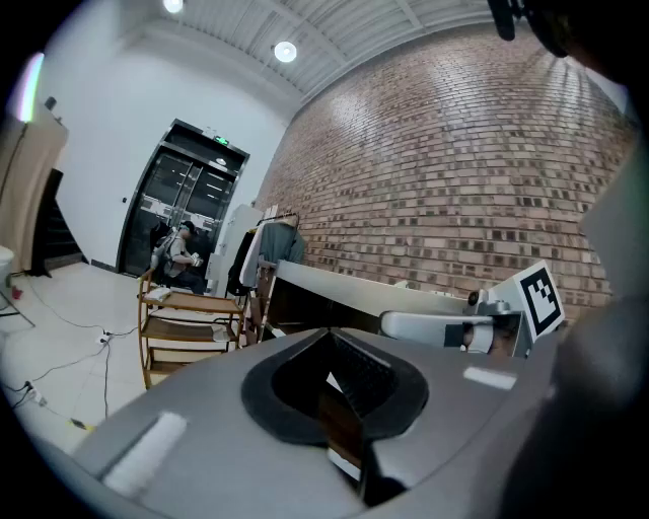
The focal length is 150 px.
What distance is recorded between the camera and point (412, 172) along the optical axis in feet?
2.852

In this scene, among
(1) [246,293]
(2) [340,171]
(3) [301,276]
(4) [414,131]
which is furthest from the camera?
(1) [246,293]

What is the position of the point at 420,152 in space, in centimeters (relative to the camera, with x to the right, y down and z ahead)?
(65.5, -70.7, 84.4)

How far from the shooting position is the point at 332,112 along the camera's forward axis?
1.932 m

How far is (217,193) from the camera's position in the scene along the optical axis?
2911 millimetres

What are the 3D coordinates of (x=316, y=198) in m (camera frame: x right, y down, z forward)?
(-0.090, -0.592, 1.545)

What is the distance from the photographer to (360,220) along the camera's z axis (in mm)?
1085

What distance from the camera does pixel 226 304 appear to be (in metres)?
1.050

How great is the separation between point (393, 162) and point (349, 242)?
0.694 m

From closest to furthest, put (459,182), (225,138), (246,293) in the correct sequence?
(459,182), (246,293), (225,138)

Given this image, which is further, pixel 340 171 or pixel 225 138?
pixel 225 138

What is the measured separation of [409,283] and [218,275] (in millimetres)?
2757

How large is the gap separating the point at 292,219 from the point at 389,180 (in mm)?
869

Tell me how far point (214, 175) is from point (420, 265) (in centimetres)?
407.0

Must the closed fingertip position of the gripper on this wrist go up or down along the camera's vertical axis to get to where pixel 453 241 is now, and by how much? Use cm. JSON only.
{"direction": "up", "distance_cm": 11.8}

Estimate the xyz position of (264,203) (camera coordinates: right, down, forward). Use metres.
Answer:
(-1.195, -1.004, 2.790)

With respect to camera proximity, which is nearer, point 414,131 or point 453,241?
point 453,241

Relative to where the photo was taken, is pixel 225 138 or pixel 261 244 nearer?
pixel 261 244

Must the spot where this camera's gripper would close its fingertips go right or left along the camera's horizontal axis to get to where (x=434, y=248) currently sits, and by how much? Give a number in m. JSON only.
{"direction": "right", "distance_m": 0.559}

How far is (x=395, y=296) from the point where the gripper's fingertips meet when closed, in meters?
0.255

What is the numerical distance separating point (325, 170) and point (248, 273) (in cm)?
131.1

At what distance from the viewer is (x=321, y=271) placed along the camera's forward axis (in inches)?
19.34

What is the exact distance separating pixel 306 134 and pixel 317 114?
564 millimetres

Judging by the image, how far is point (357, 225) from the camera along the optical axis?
3.588 ft

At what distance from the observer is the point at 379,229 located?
960 mm

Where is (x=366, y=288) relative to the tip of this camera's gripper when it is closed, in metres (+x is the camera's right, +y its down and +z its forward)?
(0.094, 0.031, 0.260)

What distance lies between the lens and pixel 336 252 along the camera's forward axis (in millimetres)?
1176
